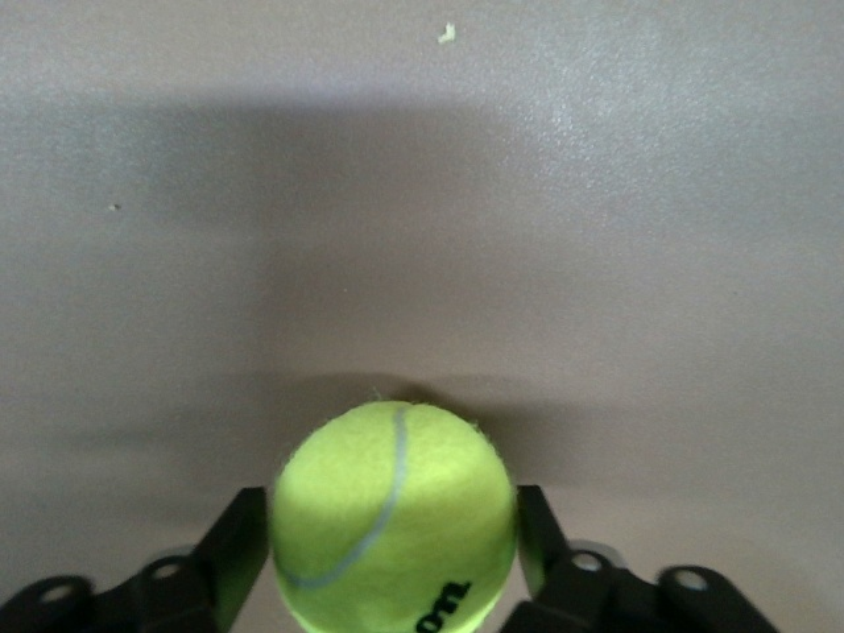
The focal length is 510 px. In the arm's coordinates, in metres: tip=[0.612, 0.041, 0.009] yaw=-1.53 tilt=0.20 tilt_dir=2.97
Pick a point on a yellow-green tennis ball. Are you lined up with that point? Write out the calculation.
Yellow-green tennis ball: pixel (393, 521)
Where the gripper would land: (395, 479)
Gap right in the picture ≈ 0.004 m
Gap up in the picture ≈ 0.025 m, after correcting for the viewing angle (in raw pixels, the point is below the landing spot)
Picture right, in the arm's axes = (cos(yaw), sin(yaw)) = (cos(-1.53), sin(-1.53)) = (0.041, -0.999)
Picture up, in the arm's axes = (-sin(yaw), cos(yaw)) = (0.999, 0.041)
Move = gap right × picture right + gap up × picture up = 0.004 × (0.041, -0.999) + 0.025 × (0.999, 0.041) = (0.025, -0.003) m
Goal = tip + move = (0.612, 0.041) + (0.025, -0.003) = (0.637, 0.038) m
Distance to move = √(0.025² + (-0.003)²) = 0.025 m
Lined up (within 0.02 m)? 0.025 ≥ 0.02, so no
